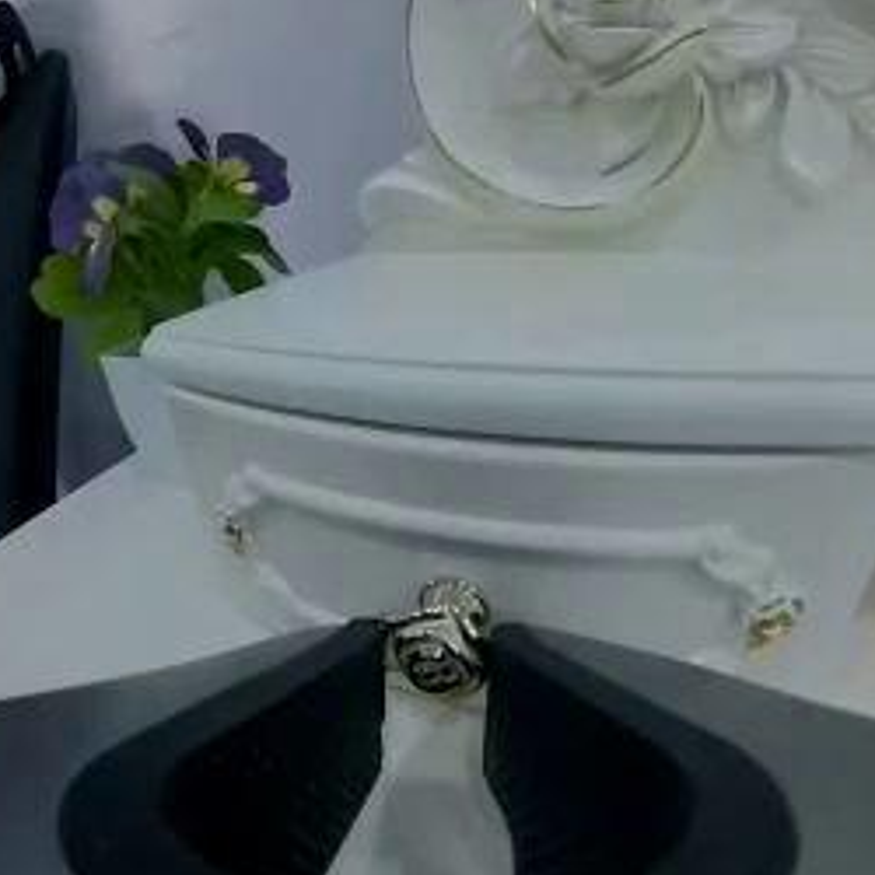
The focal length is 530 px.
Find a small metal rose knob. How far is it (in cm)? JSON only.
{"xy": [435, 649], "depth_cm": 8.6}
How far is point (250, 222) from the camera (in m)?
0.209
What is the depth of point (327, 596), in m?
0.112
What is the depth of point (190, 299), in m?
0.195
